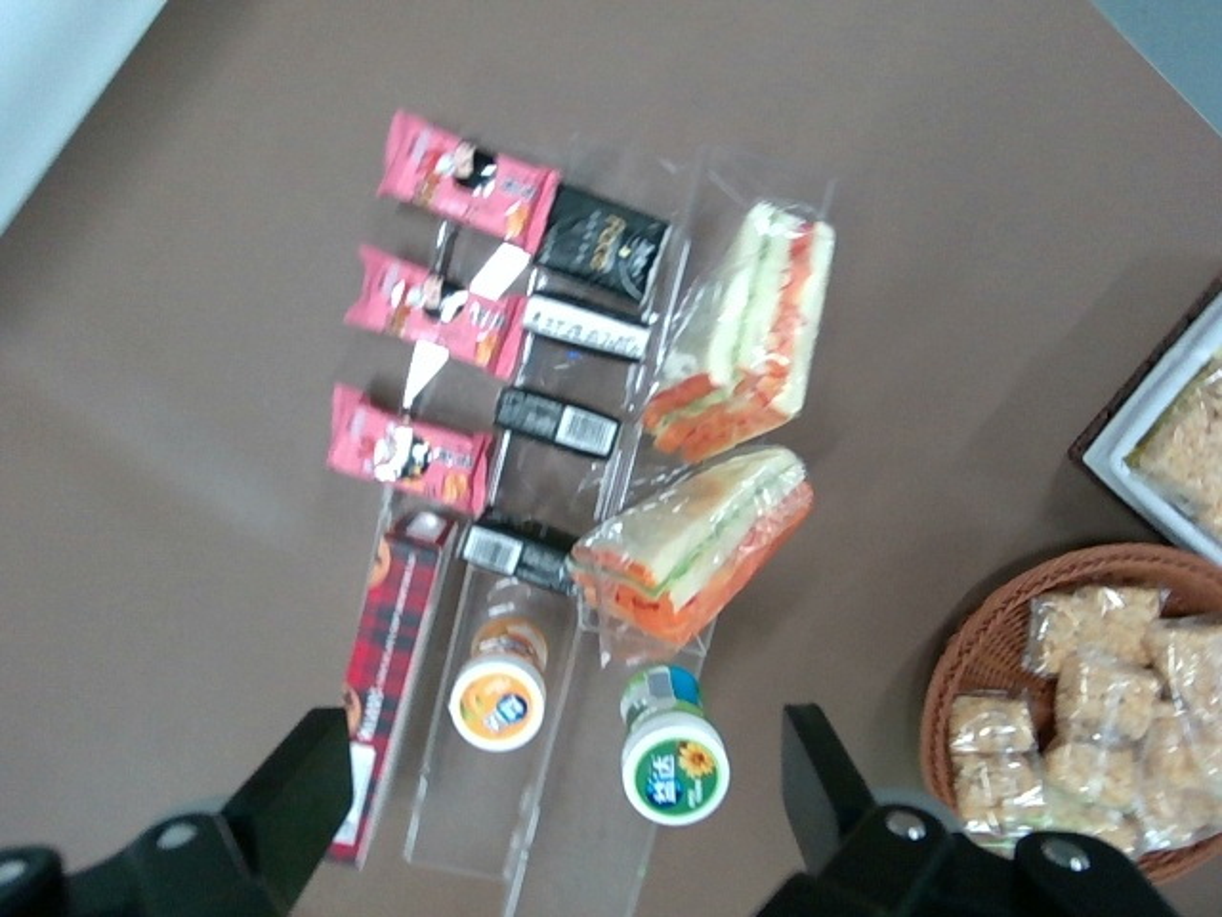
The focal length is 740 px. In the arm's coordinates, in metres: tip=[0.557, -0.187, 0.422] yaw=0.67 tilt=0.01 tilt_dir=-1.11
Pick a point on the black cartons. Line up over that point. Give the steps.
Black cartons: pixel (600, 245)
Going straight down, the gripper lands at: (611, 451)
Gap right in the picture ≈ -0.001 m
Gap up in the picture ≈ 0.141 m
Picture right, in the arm's axes = (cos(yaw), sin(yaw)) = (cos(0.67), sin(0.67)) = (0.784, 0.621)
Picture up, in the arm's axes = (-sin(yaw), cos(yaw)) = (-0.621, 0.784)
Move = gap right * picture right + gap up * picture up = -0.001 * (0.784, 0.621) + 0.141 * (-0.621, 0.784) = (-0.088, 0.110) m
Goal = tip + move = (0.557, -0.187) + (-0.088, 0.110) = (0.469, -0.077) m
Distance to move = sqrt((-0.088)^2 + 0.110^2) = 0.141 m
Already lined up (within 0.02 m)? 0.141 >= 0.02, so no
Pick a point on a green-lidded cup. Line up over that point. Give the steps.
Green-lidded cup: pixel (674, 768)
Going straight down, the gripper lands at: (611, 451)
Gap right in the picture ≈ 0.035 m
Gap up in the picture ≈ -0.133 m
Picture right, in the arm's axes = (cos(yaw), sin(yaw)) = (cos(0.67), sin(0.67)) = (0.784, 0.621)
Picture up, in the arm's axes = (-sin(yaw), cos(yaw)) = (-0.621, 0.784)
Move = gap right * picture right + gap up * picture up = 0.035 * (0.784, 0.621) + (-0.133) * (-0.621, 0.784) = (0.110, -0.083) m
Goal = tip + move = (0.557, -0.187) + (0.110, -0.083) = (0.667, -0.270) m
Distance to move = sqrt(0.110^2 + (-0.083)^2) = 0.138 m
Already lined up (within 0.02 m)? 0.138 >= 0.02, so no
